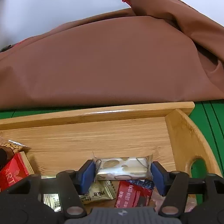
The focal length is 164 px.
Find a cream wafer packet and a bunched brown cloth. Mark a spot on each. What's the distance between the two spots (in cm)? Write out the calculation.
Cream wafer packet: pixel (124, 168), depth: about 14.3 cm
Bunched brown cloth: pixel (92, 66), depth: about 24.6 cm
Gap in the image plane: about 14.1 cm
Depth gap = 24.6 - 14.3 = 10.3 cm
Distance = sqrt(gap in the image plane^2 + depth gap^2) = sqrt(14.1^2 + 10.3^2) = 17.5 cm
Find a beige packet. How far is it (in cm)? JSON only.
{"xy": [99, 193], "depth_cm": 15.3}
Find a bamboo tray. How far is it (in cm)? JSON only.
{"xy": [103, 134], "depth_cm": 20.9}
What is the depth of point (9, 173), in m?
0.14
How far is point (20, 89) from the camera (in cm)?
23.7
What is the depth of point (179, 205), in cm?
6.0
